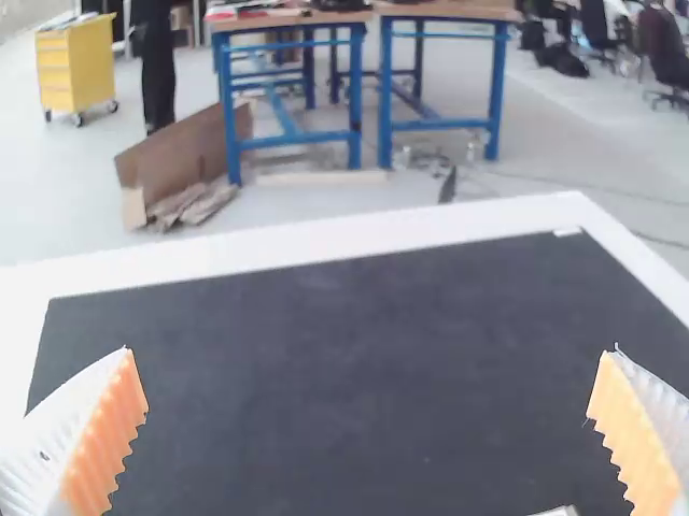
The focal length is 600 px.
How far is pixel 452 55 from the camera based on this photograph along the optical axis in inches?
222.07

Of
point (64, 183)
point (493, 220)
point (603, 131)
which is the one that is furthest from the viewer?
point (603, 131)

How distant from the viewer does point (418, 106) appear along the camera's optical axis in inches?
136.81

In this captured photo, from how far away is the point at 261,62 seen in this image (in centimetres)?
496.6

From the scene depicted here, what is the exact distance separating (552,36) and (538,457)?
22.714ft

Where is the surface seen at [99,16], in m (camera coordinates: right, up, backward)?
(-2.194, 2.037, -3.894)

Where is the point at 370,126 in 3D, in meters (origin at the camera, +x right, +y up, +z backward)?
(-0.004, 0.900, -3.673)

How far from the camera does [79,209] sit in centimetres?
292.3

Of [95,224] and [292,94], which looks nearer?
[95,224]

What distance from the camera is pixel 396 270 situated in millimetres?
952

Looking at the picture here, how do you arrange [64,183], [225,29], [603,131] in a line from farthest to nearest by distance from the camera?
[603,131] → [64,183] → [225,29]

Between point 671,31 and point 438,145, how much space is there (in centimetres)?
274.3

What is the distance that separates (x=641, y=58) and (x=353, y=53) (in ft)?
12.886

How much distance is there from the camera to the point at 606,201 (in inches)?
115.17

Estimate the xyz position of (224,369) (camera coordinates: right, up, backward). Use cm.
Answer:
(-19.0, -13.0, -74.0)

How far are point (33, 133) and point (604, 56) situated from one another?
18.988 feet

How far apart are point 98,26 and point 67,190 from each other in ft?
5.544

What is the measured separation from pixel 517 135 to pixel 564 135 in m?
0.372

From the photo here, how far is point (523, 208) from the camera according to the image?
1.163 metres

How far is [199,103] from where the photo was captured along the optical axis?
443.3cm

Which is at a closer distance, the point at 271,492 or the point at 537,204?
the point at 271,492

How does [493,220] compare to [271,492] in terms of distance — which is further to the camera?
[493,220]

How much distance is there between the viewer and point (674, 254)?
247.5 cm
